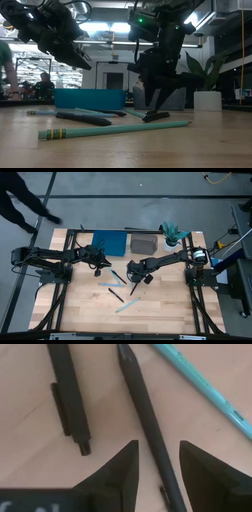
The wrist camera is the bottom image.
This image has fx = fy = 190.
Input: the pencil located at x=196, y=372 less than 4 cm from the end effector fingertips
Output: nope
